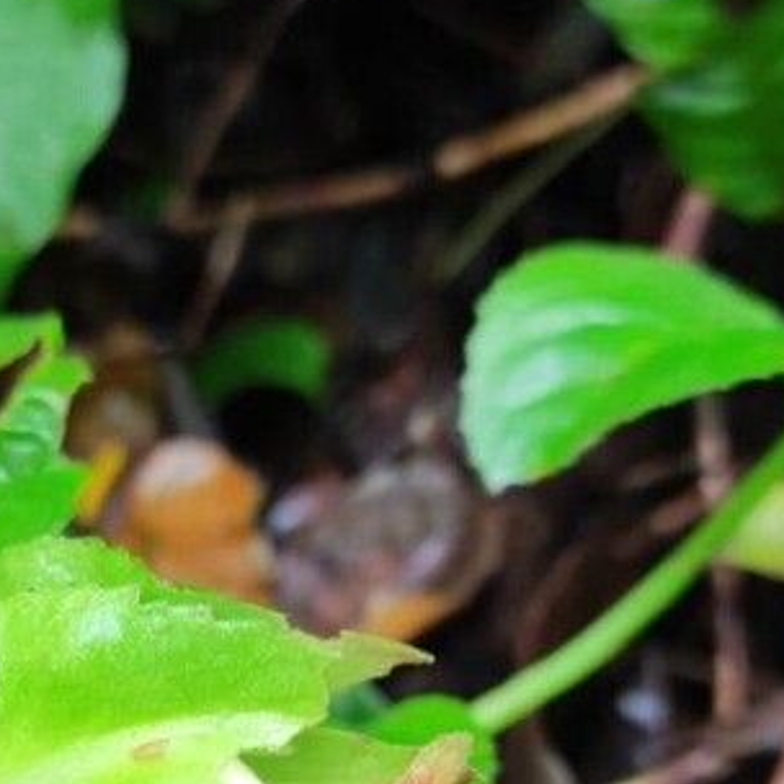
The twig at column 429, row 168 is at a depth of 31.5 centimeters.
